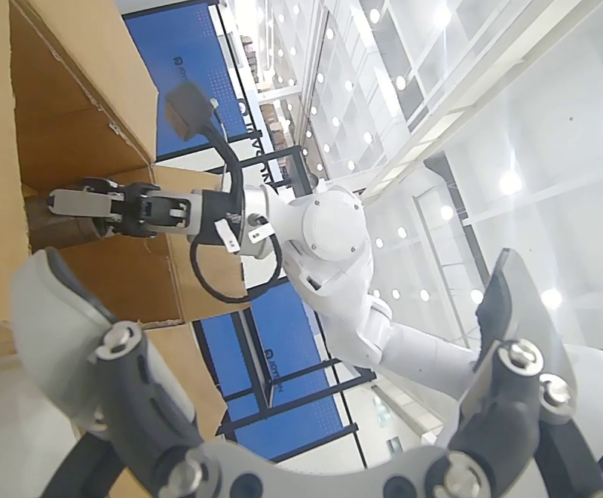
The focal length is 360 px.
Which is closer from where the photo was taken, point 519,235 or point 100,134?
point 100,134

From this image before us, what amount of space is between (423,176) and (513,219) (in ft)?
5.403

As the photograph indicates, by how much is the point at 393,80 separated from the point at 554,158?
8.710ft

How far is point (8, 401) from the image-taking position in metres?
0.362

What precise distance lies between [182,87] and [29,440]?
384 mm

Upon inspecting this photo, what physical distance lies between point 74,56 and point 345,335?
399 mm

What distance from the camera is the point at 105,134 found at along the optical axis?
42.2cm

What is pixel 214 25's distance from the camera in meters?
3.494

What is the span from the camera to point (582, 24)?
14.055 ft

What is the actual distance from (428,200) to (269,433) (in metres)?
4.709

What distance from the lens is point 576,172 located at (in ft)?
15.494

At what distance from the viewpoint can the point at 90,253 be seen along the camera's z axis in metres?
0.488

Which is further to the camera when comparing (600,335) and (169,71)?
(600,335)

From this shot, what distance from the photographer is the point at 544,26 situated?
4.328 metres

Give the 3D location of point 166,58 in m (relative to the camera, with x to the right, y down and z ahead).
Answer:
(-1.284, -1.812, 3.412)

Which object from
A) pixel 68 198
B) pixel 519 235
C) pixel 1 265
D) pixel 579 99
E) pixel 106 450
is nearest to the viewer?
pixel 106 450

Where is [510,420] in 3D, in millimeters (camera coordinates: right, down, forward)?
(39, 32, 65)

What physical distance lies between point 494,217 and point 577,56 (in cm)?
248.8

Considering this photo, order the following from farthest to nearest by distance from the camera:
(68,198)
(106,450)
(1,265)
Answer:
(68,198)
(1,265)
(106,450)

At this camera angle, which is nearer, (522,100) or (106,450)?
(106,450)

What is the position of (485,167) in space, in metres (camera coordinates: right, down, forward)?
(3.000, -1.330, 5.630)

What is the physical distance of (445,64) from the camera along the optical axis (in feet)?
15.999

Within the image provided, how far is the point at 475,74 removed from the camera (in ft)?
15.301
